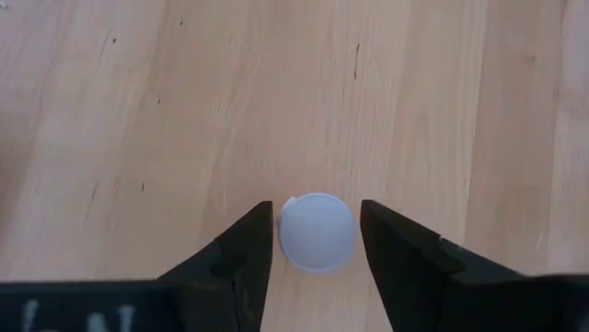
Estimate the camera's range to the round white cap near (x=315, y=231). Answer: Around 10.3cm
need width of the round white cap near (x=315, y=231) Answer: Around 2.6cm
